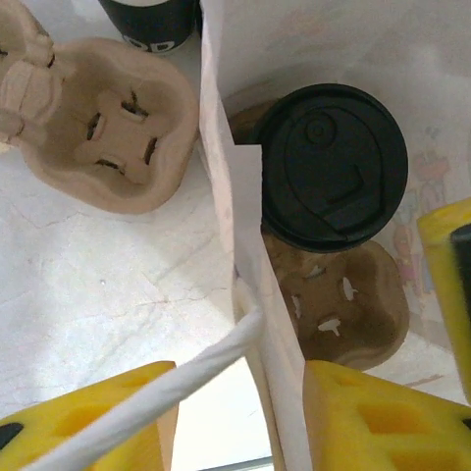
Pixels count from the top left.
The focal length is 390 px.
Flicking between left and right images of a stereo camera here, which would appear to jump less: the moulded brown pulp cup carrier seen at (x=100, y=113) or the black lid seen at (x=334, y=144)?
A) the moulded brown pulp cup carrier B) the black lid
A) the moulded brown pulp cup carrier
If the camera focused exactly on the black lid, would the moulded brown pulp cup carrier be blurred because it lies in front of the focus or behind the focus?
A) behind the focus B) in front of the focus
A) behind the focus
After exchanging the two side halves of this picture, would the right half contain the black lid?
A) no B) yes
A) no
To shift a zoomed-in viewing window from the moulded brown pulp cup carrier over to the black lid, would the window move right or left?
A) left B) right
B) right
Splitting the photo down the middle, which half would be wrong to throw away if the moulded brown pulp cup carrier is needed, left or right?
A) right B) left
B) left
